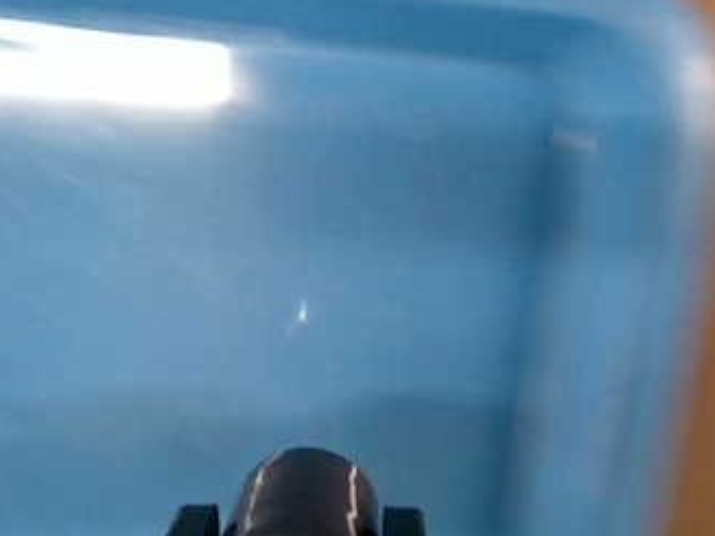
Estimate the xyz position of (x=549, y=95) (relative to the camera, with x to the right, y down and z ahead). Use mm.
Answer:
(49, -44, 214)

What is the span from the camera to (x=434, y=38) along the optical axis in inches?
7.92

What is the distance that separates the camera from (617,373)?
0.208 meters

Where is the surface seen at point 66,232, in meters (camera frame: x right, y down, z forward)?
(-0.075, -0.009, 0.218)

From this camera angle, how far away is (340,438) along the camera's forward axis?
9.07 inches

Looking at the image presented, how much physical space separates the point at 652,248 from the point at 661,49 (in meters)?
0.045

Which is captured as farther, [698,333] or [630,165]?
[698,333]

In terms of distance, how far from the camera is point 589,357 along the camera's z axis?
0.705 ft

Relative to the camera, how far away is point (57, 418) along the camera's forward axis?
0.746 ft

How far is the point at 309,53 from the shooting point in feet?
0.694

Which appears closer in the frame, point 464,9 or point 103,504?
point 464,9

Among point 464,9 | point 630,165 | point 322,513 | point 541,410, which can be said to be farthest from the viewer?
point 541,410

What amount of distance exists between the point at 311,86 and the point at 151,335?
7.7 centimetres

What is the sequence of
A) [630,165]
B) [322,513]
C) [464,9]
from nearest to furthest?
[322,513], [464,9], [630,165]

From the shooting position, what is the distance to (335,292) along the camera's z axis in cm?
22.3

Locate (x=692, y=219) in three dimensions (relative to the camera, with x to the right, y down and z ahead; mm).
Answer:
(78, -11, 197)

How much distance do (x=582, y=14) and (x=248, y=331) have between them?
113 mm

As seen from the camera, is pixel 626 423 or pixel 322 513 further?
pixel 626 423

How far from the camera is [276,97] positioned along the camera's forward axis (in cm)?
21.4

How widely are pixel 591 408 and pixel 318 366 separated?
71 millimetres

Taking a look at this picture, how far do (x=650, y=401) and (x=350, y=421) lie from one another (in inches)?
3.04

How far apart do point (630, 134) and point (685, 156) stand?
1.5 cm

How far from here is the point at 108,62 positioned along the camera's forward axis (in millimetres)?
211
